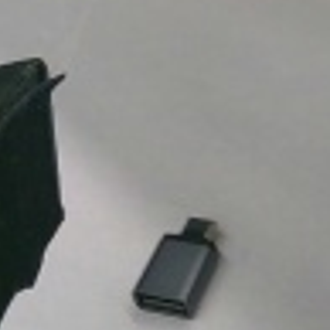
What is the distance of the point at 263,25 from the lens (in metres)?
0.259

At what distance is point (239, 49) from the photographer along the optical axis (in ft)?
0.823

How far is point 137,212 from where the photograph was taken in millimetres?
203

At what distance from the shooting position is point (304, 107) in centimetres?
22.1

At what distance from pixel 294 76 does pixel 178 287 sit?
9.0cm

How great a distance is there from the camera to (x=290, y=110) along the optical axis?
220 mm

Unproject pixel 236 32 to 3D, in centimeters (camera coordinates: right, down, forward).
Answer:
(2.6, -4.7, 26.0)

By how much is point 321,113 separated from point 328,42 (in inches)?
1.51

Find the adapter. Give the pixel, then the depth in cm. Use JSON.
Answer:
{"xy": [175, 273], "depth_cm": 17.7}

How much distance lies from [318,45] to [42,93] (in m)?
0.161

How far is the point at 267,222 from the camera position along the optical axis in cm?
19.0

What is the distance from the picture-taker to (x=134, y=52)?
26.4cm

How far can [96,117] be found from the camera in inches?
9.43

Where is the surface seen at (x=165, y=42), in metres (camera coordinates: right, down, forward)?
(0.001, -0.044, 0.265)

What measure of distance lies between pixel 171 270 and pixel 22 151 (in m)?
0.091
